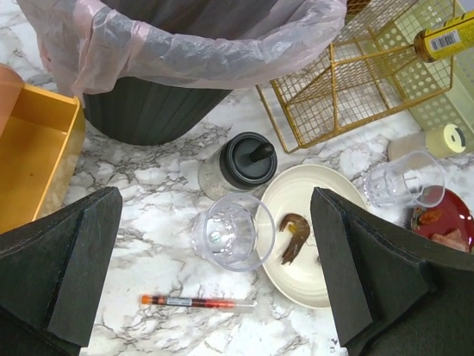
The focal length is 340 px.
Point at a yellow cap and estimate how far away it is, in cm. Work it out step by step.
Pixel: (445, 140)
Endpoints: (440, 127), (450, 155)
Apparent span = √((450 - 440)² + (155 - 127)²) = 30 px
True span ≈ 4.4 cm
Distance = focal length · true span / apparent span = 340 · 4.4 / 30 = 49.9 cm
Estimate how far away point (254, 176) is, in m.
0.369
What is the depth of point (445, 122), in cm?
60.3
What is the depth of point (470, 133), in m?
0.573
